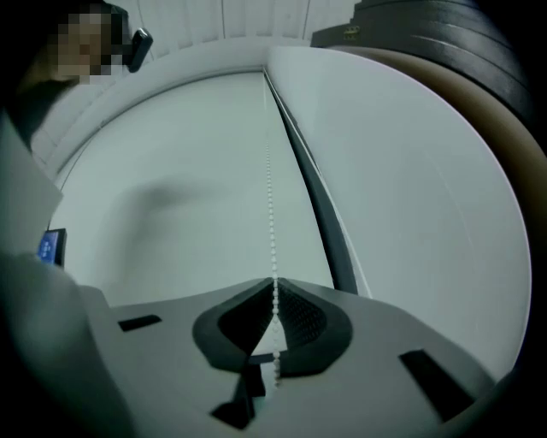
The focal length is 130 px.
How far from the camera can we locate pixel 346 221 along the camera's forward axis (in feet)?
0.731

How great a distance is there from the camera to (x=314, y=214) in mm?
274

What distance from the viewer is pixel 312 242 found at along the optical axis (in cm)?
25.6

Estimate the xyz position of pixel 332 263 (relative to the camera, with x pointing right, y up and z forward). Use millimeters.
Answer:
(110, -91, 228)

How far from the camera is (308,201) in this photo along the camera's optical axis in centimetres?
28.7

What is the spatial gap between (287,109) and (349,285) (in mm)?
612

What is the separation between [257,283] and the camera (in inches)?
3.68

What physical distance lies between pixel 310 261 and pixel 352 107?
0.931ft

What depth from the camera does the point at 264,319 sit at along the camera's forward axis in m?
0.086

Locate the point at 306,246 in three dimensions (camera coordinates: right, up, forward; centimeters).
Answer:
(6.4, -6.1, 25.2)

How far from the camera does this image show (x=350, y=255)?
0.218 meters

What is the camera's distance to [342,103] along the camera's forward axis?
0.554ft

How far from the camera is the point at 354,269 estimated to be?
8.19 inches

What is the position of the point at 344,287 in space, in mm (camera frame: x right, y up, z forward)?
(129, -130, 202)
